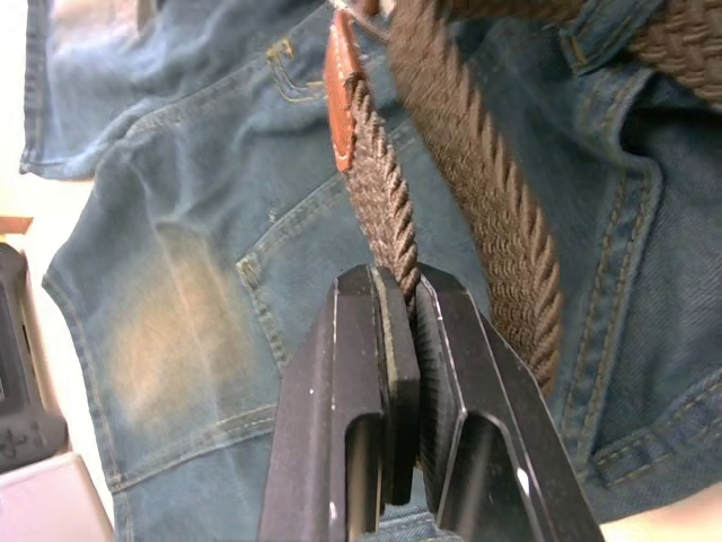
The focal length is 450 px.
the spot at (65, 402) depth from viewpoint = 16.4 in.
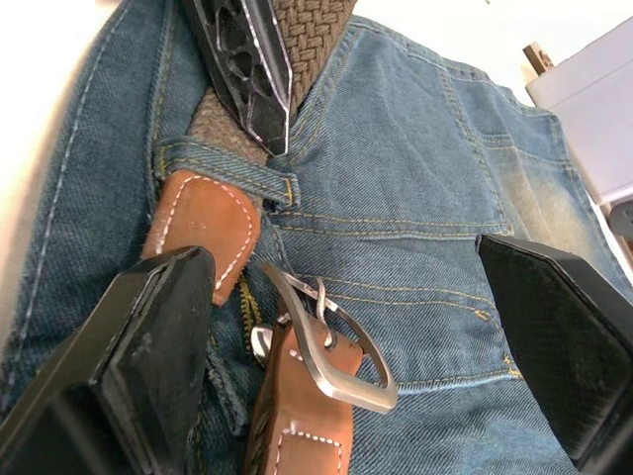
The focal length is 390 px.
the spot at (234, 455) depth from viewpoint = 3.7 in.
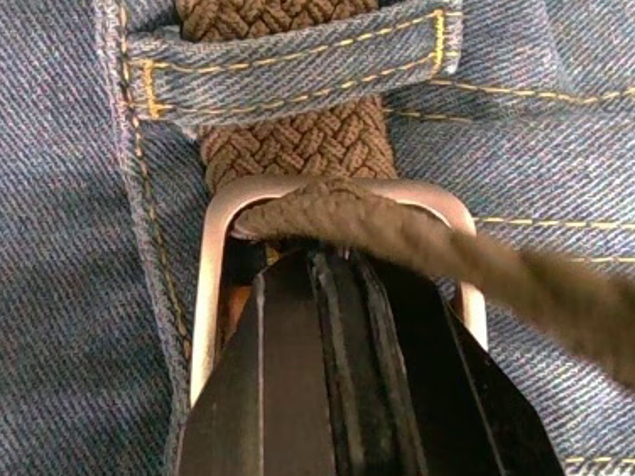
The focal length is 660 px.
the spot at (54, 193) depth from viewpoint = 4.0 in.
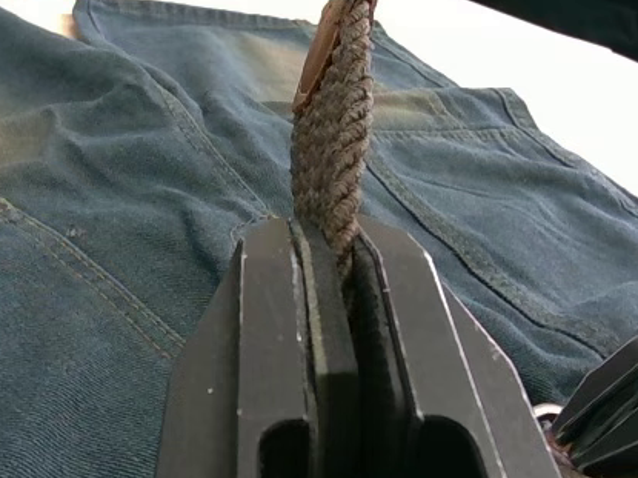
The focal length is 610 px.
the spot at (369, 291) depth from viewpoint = 2.8 in.
